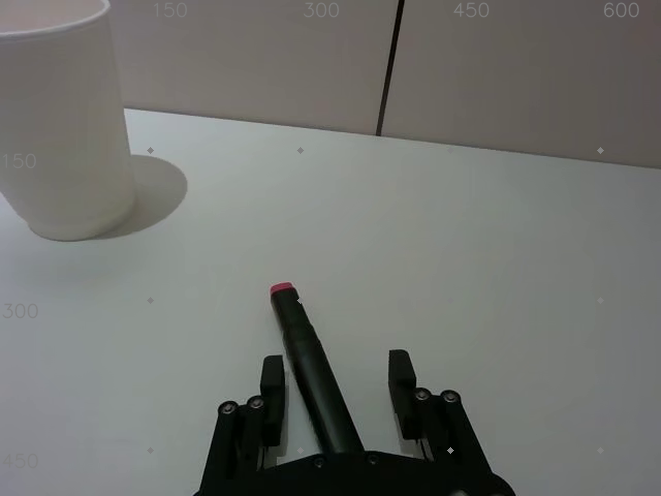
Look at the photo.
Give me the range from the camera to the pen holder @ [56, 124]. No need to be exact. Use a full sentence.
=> The pen holder @ [56, 124] lies at roughly 8 in from the camera.
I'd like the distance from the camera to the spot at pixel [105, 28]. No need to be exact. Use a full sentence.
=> The camera sees the spot at pixel [105, 28] at a depth of 8 in.
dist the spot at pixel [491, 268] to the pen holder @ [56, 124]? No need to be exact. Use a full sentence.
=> In the real scene, the spot at pixel [491, 268] and the pen holder @ [56, 124] are separated by 10 in, point to point.
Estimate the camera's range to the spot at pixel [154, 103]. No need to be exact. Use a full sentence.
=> The camera is separated from the spot at pixel [154, 103] by 15 in.
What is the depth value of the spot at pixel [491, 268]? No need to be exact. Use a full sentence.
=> The distance from the camera to the spot at pixel [491, 268] comes out to 10 in.
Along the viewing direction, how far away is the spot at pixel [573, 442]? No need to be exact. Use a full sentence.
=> The camera sees the spot at pixel [573, 442] at a depth of 7 in.
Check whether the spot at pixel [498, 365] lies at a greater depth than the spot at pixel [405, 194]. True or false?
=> false
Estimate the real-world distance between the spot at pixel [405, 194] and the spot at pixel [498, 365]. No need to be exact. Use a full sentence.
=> The estimated distance from the spot at pixel [498, 365] to the spot at pixel [405, 194] is 5 in.
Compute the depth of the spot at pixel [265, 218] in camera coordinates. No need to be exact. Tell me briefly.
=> The spot at pixel [265, 218] sits 11 in from the camera.
